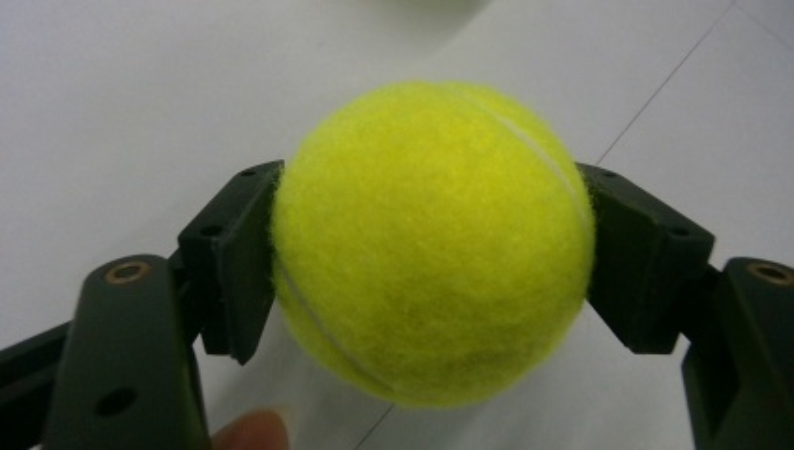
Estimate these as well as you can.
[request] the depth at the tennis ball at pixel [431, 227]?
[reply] 0.073 m
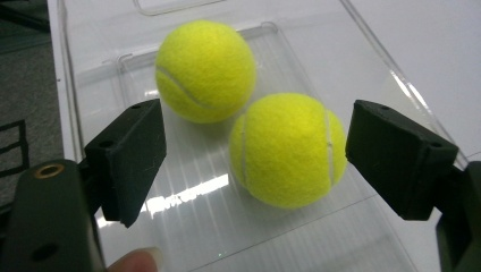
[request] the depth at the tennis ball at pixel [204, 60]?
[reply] 0.139 m
